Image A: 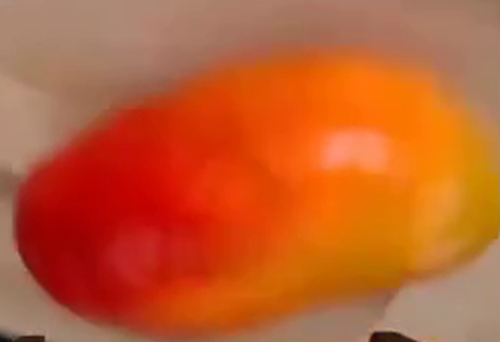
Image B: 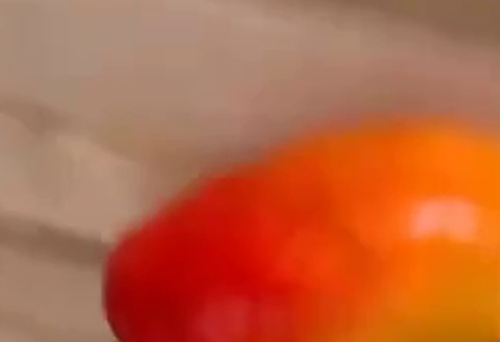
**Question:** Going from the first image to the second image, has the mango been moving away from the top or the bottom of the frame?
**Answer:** The top.

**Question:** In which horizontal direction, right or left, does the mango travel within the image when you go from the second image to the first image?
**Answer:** Left.

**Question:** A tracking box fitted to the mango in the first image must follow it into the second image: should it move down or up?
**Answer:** Down.

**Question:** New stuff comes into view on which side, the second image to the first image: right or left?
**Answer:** Right.

